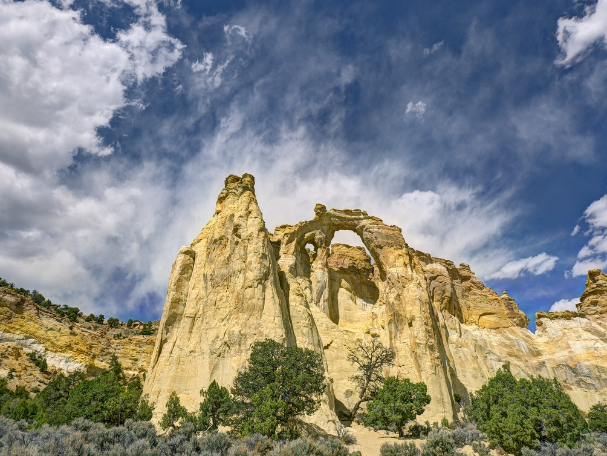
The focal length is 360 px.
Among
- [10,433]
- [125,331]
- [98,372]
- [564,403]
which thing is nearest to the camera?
[10,433]

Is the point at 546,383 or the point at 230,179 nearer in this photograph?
the point at 546,383

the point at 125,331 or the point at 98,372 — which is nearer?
the point at 98,372

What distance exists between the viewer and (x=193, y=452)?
1378 centimetres

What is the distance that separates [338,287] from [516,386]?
26.4 metres

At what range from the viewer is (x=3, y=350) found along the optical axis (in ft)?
109

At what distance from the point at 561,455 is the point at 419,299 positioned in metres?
22.6

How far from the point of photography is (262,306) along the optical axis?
30.1 m

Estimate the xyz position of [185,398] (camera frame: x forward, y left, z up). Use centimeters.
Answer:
(2609, 852, -1240)

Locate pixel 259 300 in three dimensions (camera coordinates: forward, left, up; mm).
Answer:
(30256, 3730, -6163)

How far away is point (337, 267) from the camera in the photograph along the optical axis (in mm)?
52242

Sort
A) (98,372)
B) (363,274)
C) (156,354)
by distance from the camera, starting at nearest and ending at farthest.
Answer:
(156,354) < (98,372) < (363,274)

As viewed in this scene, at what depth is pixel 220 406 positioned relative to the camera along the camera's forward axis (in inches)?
877

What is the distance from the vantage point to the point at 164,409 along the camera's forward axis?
25233 millimetres

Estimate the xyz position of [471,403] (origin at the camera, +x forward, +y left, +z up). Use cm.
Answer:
(3407, -1648, -1723)

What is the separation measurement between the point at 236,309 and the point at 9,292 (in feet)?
78.8

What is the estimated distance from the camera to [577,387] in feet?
137

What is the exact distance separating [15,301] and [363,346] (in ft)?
115

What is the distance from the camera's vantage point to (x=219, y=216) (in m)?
38.1

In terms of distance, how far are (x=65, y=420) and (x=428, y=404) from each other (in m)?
28.3

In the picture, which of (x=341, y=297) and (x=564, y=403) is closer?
(x=564, y=403)

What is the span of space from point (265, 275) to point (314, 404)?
12.9m

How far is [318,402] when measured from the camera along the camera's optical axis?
22.3 meters
